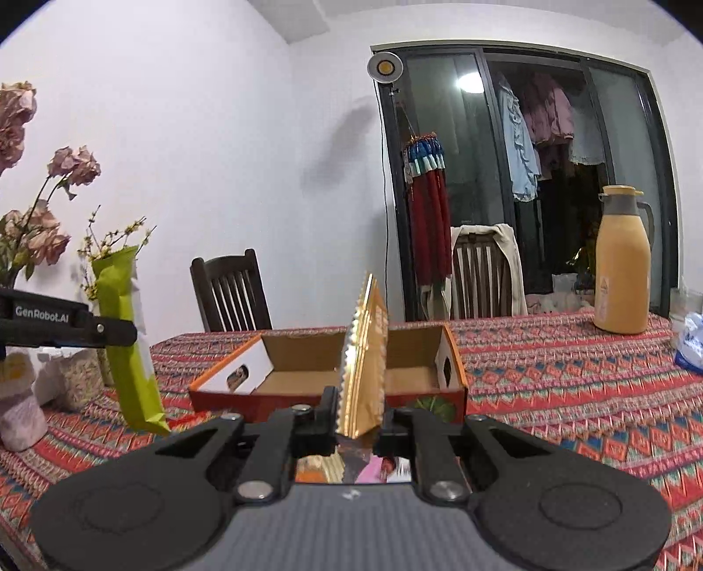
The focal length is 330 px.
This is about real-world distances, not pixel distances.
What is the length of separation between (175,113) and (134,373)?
1105 millimetres

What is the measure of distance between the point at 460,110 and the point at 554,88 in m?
1.137

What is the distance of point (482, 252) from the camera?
163.9 centimetres

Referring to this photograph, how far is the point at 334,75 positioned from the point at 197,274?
5.685ft

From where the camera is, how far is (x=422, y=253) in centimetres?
163.4

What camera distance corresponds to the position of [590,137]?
1.993m

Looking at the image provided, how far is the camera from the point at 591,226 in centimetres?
301.2

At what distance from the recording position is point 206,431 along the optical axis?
0.076 metres

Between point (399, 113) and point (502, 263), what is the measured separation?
3.840 ft

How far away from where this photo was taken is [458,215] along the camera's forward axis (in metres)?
2.036

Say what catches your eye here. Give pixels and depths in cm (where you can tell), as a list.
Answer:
- tabletop (571, 374): 41.8 cm
- open orange cardboard box (308, 378): 54.8 cm
- gold foil packet (365, 369)

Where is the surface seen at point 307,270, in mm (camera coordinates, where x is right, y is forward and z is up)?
(-292, 2066, 300)

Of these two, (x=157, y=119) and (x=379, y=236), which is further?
(x=379, y=236)

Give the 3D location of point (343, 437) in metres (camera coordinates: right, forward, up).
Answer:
(-0.003, 0.089, -0.034)

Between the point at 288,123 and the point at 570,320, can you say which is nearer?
the point at 570,320

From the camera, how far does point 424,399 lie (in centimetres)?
31.0

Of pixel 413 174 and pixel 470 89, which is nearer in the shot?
pixel 413 174

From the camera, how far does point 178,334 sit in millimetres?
949
